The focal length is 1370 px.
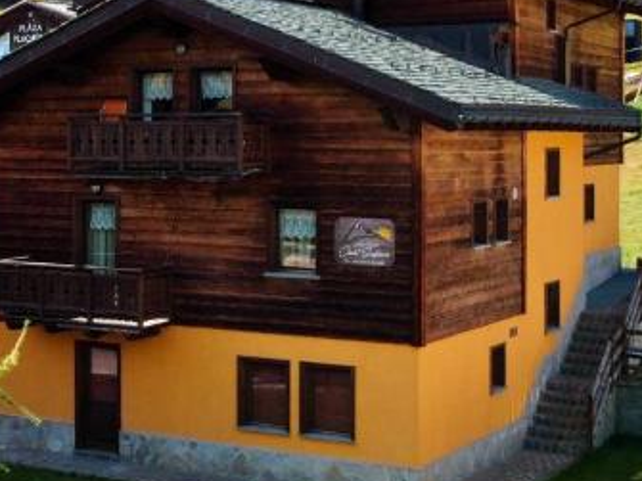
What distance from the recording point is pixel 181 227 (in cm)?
2470

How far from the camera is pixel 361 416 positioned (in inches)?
925

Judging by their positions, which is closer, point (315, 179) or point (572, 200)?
point (315, 179)

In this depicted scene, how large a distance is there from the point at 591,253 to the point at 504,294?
877 cm

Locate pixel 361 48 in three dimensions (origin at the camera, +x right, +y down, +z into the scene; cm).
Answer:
(69, -335, 2428)

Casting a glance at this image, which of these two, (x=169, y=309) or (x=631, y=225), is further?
(x=631, y=225)

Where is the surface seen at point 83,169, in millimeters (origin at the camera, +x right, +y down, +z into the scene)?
(-4255, -1260, 24482)

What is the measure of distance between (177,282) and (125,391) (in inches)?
90.5

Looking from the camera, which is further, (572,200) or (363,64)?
(572,200)

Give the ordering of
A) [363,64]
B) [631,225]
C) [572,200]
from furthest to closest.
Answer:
[631,225] > [572,200] > [363,64]

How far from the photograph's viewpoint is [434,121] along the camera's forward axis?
2222 cm

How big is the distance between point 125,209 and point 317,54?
5.04 m

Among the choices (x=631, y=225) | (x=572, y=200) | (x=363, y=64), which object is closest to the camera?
(x=363, y=64)

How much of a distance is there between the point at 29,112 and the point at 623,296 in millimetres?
15343

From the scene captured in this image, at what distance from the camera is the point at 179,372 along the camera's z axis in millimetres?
24820

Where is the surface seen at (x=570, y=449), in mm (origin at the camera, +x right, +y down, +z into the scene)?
(4664, 3969, 28020)

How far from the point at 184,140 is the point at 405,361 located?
515cm

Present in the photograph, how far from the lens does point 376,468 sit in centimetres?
2338

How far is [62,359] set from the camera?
84.3 feet

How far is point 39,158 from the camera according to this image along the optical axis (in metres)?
25.7

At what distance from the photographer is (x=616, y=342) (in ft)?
98.6

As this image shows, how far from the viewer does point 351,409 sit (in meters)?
23.8

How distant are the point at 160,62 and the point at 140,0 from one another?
1.50 metres
